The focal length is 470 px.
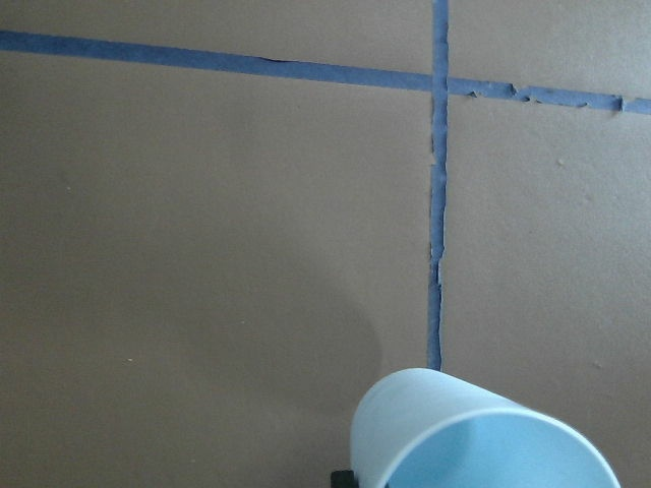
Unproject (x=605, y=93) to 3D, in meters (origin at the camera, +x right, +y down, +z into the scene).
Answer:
(0.178, -0.098, 0.300)

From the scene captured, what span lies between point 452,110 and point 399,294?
113 millimetres

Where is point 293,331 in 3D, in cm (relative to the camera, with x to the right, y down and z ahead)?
(-1.8, 4.6, 25.5)

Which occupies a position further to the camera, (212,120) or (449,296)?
(449,296)

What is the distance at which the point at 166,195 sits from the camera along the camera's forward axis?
24.5 centimetres

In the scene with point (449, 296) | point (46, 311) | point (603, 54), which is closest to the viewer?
point (46, 311)

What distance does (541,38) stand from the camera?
29.2 centimetres

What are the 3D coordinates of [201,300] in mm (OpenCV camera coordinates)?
(-65, 28, 246)

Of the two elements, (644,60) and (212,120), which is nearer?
(212,120)

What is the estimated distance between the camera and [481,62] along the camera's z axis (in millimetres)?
283

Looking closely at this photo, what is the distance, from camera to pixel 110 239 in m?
0.239

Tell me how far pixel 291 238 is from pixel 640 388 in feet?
0.788

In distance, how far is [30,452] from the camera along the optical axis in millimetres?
227

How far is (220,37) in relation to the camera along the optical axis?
0.253 meters

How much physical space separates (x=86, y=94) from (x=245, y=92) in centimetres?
7.9

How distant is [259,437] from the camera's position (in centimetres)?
24.9

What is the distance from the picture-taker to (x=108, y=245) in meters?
0.238

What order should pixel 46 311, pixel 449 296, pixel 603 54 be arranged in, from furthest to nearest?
pixel 603 54 → pixel 449 296 → pixel 46 311

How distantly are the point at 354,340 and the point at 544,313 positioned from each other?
0.119 m

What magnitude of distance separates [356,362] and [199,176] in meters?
0.131

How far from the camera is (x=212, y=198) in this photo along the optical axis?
249 millimetres

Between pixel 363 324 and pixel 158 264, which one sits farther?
pixel 363 324

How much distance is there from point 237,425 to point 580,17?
320mm
